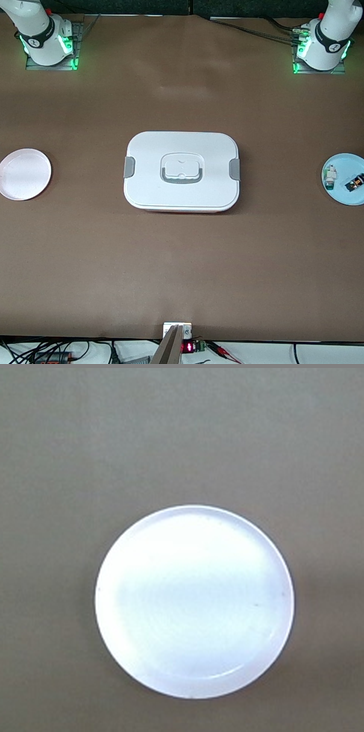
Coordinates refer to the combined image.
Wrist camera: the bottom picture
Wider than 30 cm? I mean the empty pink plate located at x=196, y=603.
nope
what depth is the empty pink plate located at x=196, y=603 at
Approximately 0.563 m.
